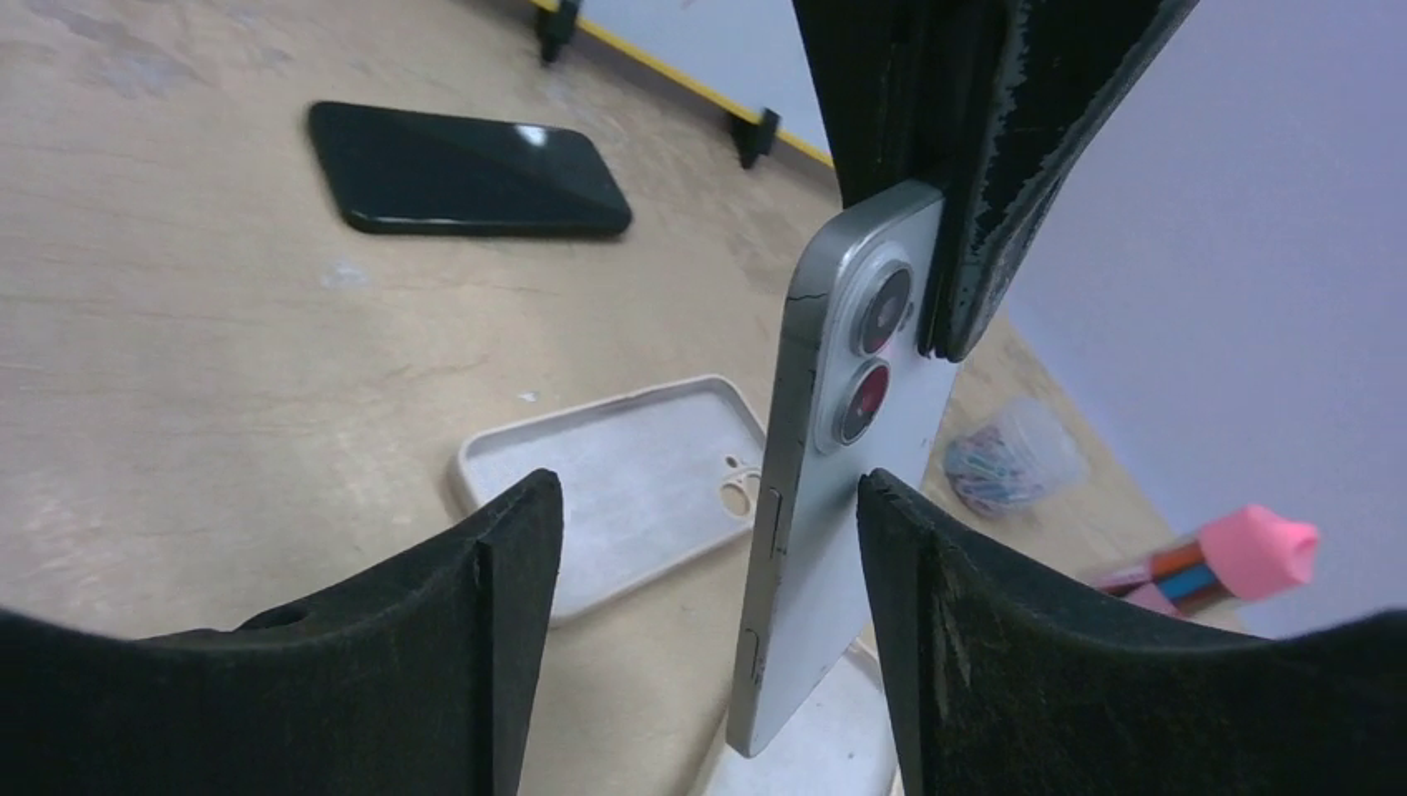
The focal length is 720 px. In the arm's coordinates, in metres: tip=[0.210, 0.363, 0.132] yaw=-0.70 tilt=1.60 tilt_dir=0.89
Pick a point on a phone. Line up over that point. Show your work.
Phone: pixel (861, 390)
Going straight down, the gripper lands at: (709, 483)
Error right in the image ≈ 0.004 m
Error up in the image ≈ -0.005 m (measured parallel to the ground, though from here the point appears above the landing spot)
Image right, in the arm's axes = (cos(yaw), sin(yaw)) = (cos(-0.70), sin(-0.70)) = (0.765, -0.644)
Image up, in the arm's axes = (-sin(yaw), cos(yaw)) = (0.644, 0.765)
Move = error right × image right + error up × image up = 0.004 × (0.765, -0.644) + (-0.005) × (0.644, 0.765) = (0.000, -0.006) m
New position = tip + move = (0.210, 0.363) + (0.000, -0.006) = (0.210, 0.357) m
Distance to move = √(0.000² + (-0.006)²) = 0.006 m
Lined up before the move (within 0.02 m)? 0.006 < 0.02, so yes
